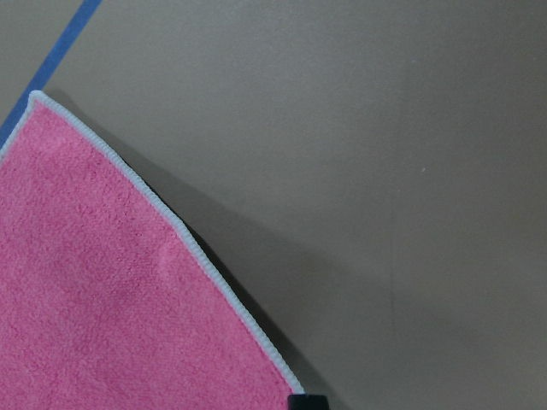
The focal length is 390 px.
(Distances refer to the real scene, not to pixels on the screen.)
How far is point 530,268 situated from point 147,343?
0.194 m

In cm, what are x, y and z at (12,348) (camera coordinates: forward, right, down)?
(23.7, -15.8, 8.7)

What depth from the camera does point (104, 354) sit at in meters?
0.220

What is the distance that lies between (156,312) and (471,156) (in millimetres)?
177

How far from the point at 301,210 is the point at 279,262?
3.0cm

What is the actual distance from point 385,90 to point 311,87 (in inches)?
1.44

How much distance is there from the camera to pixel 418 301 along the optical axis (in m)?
0.192

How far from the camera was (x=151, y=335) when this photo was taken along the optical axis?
0.700ft

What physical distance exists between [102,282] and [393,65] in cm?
19.2

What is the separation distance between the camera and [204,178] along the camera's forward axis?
217 mm

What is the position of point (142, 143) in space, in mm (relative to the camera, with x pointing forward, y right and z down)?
(226, -75, -34)

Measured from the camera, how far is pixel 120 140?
23.0 cm

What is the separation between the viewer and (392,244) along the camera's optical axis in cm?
19.4

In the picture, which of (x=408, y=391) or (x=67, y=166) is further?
(x=67, y=166)

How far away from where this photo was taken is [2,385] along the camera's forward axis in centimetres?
23.9

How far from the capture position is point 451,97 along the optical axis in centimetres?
18.5

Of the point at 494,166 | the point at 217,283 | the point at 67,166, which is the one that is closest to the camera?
the point at 494,166

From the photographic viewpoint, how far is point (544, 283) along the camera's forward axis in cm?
17.8

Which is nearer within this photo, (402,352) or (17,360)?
(402,352)

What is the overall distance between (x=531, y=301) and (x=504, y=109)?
0.291ft

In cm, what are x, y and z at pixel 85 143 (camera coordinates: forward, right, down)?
(22.9, -10.9, -3.5)

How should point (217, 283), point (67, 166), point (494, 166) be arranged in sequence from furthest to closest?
1. point (67, 166)
2. point (217, 283)
3. point (494, 166)

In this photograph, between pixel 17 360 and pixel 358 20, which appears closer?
pixel 358 20
